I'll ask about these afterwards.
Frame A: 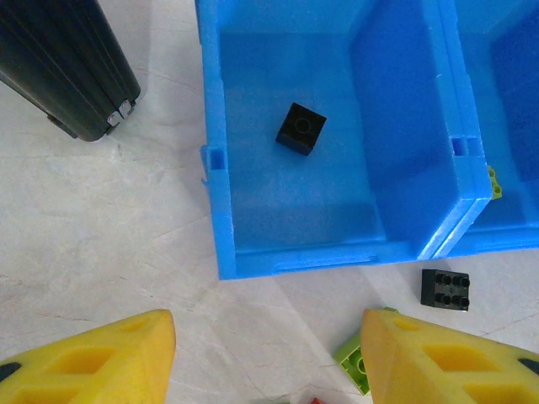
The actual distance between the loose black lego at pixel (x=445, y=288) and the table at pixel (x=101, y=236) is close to 0.29 m.
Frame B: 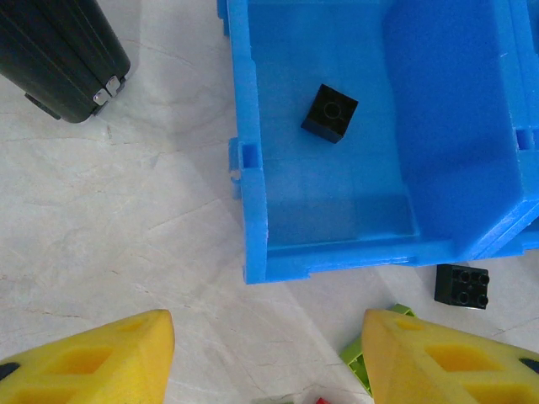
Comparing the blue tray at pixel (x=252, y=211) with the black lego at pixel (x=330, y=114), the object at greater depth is the black lego.
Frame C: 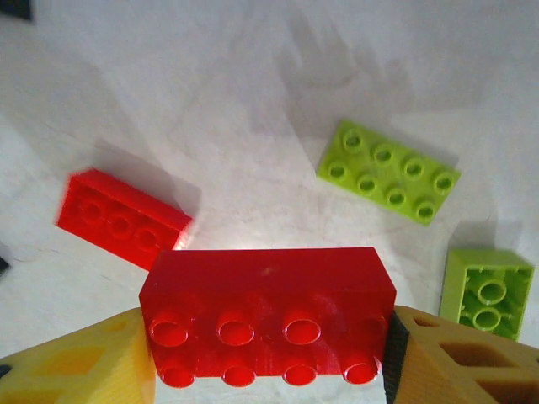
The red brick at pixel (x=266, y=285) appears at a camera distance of 0.08 m.
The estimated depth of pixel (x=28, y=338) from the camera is 0.23 m.
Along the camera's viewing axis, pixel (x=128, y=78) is 0.17 m out.
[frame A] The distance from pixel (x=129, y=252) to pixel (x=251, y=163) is 0.13 m.
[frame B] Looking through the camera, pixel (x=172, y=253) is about 0.25 m away.
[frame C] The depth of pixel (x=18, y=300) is 0.22 m.
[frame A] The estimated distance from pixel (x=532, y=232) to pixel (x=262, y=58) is 0.27 m.
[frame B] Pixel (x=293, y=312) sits 0.26 m from the camera.
